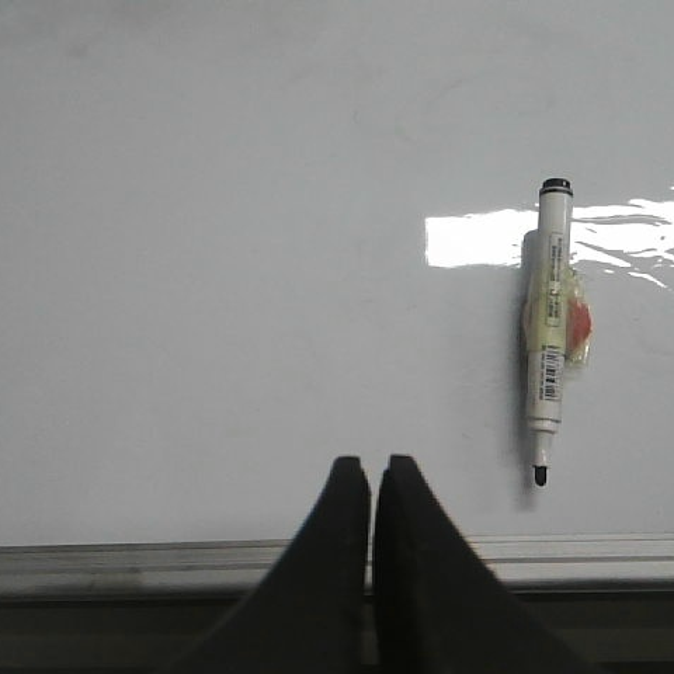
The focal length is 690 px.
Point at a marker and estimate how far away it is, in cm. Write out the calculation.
Position in the image: (548, 287)
Endpoints: (539, 485), (552, 179)
Size in pixels = √((552 − 539)² + (485 − 179)²) = 306 px
Physical size ≈ 14.4 cm
Distance from the camera = focal length × physical size / size in pixels = 690 × 14.4 / 306 = 32.5 cm
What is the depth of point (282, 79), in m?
0.393
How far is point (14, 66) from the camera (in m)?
0.397
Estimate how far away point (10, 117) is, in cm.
38.5
